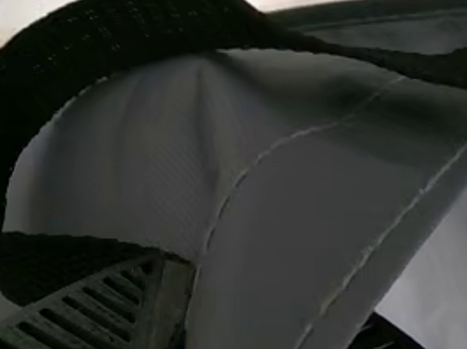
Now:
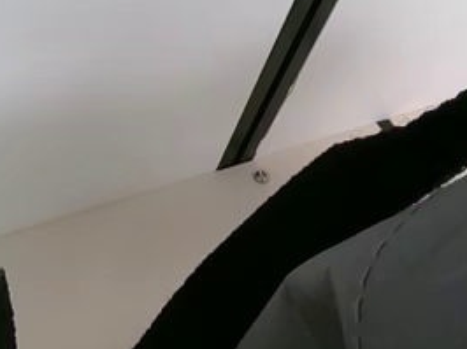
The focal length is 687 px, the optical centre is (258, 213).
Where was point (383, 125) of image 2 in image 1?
hidden
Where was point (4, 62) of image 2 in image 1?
out of view
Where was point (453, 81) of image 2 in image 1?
out of view
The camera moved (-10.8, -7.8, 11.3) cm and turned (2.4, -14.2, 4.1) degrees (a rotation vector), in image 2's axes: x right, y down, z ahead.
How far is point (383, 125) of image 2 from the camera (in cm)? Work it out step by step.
Match in image 1: hidden, so can't triangulate
Depth: about 69.7 cm
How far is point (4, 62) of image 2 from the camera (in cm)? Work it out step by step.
Match in image 1: out of view, so can't triangulate
Depth: about 35.8 cm
